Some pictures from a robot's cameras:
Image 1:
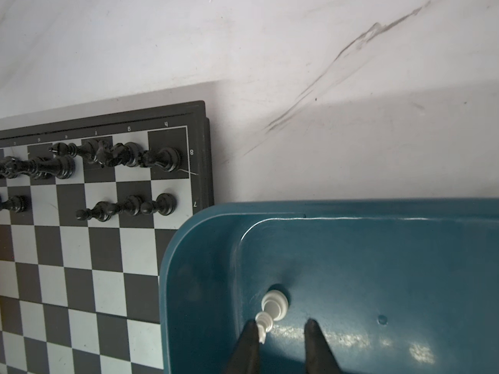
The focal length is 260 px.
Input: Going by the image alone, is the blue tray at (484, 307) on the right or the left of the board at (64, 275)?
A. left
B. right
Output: B. right
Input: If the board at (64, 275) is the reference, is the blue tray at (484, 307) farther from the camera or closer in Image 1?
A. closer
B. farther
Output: A. closer
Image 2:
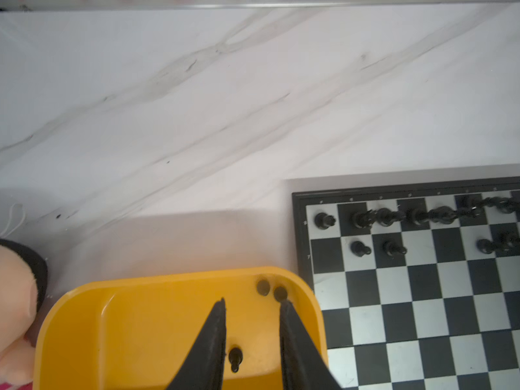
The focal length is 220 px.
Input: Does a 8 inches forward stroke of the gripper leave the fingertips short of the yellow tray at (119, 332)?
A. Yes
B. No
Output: B. No
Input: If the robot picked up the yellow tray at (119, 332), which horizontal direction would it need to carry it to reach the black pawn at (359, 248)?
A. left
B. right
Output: B. right
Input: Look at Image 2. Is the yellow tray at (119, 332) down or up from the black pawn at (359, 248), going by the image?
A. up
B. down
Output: B. down
